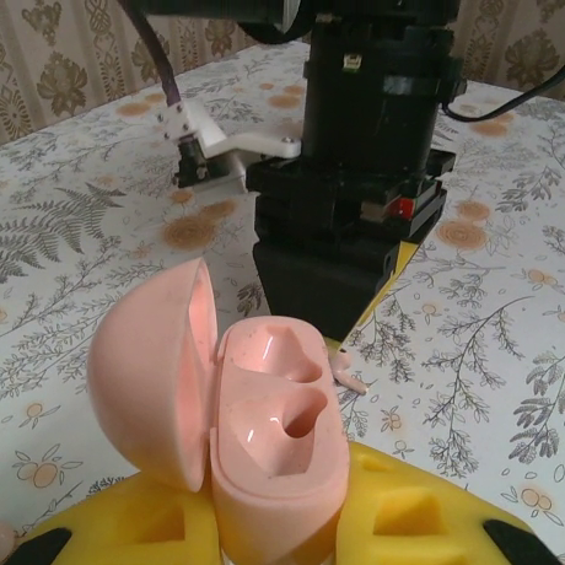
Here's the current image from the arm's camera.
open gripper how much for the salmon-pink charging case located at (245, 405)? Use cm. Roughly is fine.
4cm

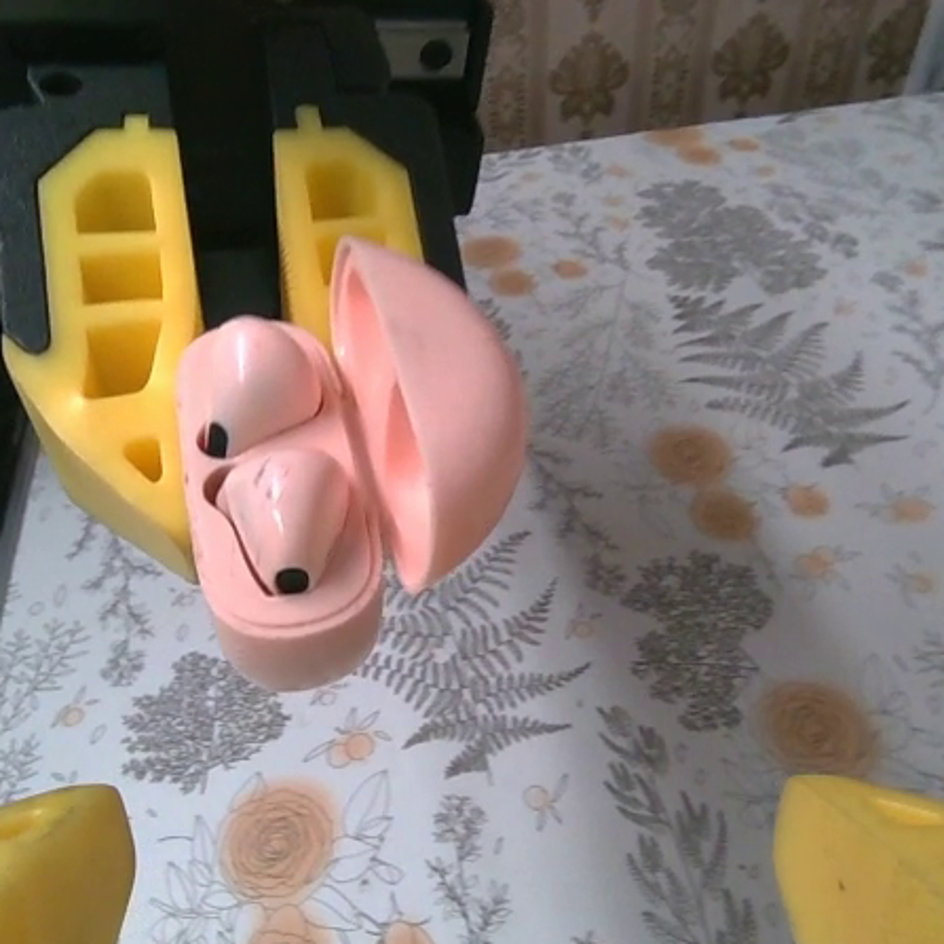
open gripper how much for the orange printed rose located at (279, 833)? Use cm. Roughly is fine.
4cm

